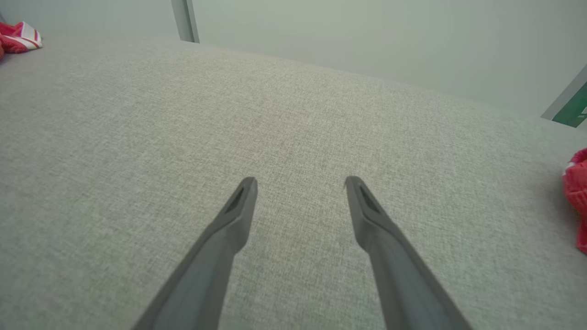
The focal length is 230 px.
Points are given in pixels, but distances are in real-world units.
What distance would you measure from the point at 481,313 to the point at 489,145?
150 millimetres

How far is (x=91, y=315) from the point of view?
0.09 m

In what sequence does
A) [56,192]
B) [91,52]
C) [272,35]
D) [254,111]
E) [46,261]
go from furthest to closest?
1. [272,35]
2. [91,52]
3. [254,111]
4. [56,192]
5. [46,261]

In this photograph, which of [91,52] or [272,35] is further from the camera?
[272,35]

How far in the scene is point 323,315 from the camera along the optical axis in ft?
0.32

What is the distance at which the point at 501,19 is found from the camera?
0.41 metres

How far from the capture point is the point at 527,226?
136 millimetres

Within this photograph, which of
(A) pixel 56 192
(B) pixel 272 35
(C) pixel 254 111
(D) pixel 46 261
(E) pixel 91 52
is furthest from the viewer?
(B) pixel 272 35

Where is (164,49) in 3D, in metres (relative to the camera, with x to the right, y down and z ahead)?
(-0.170, -0.150, 0.292)

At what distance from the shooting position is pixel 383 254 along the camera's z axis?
0.226 feet

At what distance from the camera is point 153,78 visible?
0.23m

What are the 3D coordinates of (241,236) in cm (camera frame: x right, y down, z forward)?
(-1.9, 2.6, 8.1)

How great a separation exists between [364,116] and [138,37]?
1.121ft

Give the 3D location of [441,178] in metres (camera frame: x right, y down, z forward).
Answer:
(0.105, 0.011, 0.160)

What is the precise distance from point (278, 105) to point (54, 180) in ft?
0.55

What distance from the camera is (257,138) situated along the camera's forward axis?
17.2 cm

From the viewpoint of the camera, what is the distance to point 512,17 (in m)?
0.41

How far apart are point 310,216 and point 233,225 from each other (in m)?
0.06

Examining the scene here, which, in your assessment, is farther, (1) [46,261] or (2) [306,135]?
(2) [306,135]

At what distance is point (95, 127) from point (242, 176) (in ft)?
0.42

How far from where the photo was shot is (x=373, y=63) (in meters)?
0.54

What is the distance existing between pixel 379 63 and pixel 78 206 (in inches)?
23.29

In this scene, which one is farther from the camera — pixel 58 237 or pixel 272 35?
pixel 272 35
